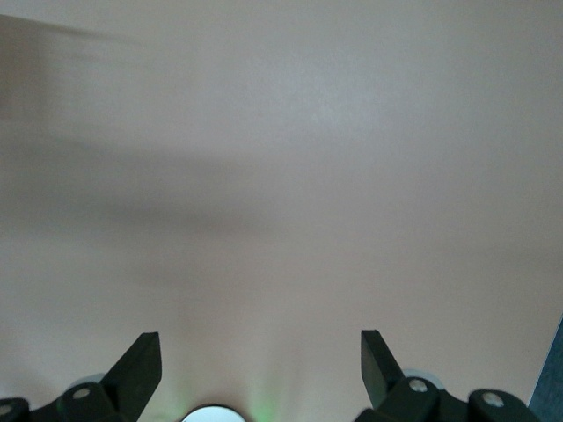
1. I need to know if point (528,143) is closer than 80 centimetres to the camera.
yes
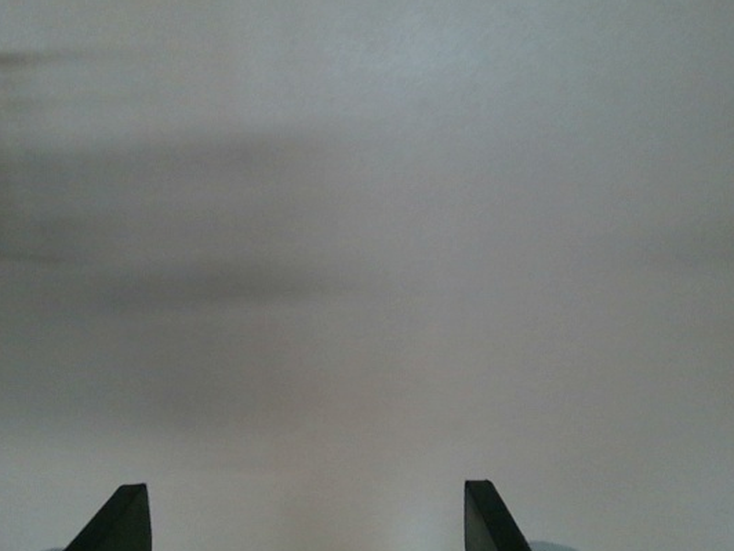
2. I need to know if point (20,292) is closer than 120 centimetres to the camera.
yes
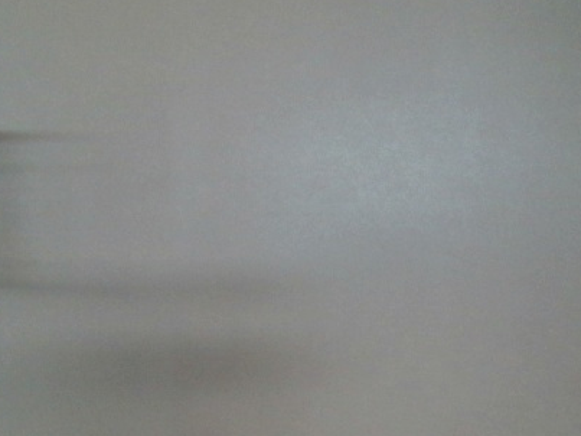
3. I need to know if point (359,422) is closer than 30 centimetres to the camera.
no
